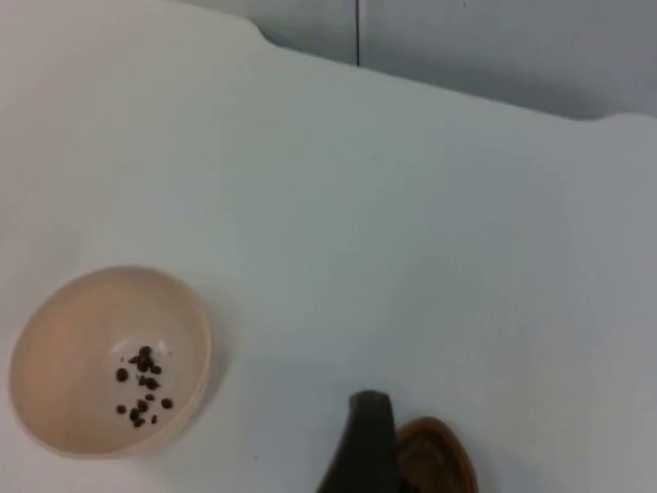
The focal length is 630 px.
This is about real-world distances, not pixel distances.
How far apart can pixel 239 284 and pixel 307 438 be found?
0.492 ft

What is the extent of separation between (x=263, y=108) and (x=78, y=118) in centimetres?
19.5

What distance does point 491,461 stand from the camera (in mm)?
464

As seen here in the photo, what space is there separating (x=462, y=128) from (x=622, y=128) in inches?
5.97

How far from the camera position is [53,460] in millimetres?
486

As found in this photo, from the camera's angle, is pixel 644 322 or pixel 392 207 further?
pixel 392 207

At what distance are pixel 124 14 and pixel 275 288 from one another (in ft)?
1.38

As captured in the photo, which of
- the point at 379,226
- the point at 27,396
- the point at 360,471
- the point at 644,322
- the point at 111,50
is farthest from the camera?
the point at 111,50

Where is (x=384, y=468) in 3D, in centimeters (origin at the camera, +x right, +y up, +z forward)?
(0.8, -3.1, 8.8)

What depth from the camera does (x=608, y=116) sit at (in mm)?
632

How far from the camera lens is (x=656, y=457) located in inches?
18.04

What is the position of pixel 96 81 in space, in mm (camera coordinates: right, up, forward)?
(-254, 181, 703)

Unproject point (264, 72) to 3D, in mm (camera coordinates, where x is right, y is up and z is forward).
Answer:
(-70, 189, 694)

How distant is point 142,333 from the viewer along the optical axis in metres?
0.53

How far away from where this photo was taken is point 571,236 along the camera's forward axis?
56.2 cm

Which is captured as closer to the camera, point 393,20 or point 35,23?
point 393,20

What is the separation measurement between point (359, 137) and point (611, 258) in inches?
10.22

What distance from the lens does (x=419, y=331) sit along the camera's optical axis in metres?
0.52

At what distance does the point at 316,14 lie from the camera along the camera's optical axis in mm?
688

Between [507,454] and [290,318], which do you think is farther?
[290,318]

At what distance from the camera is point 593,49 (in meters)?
0.59

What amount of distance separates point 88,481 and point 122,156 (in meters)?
0.32

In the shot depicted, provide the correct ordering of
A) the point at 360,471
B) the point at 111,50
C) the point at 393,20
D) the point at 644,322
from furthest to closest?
the point at 111,50 > the point at 393,20 > the point at 644,322 > the point at 360,471
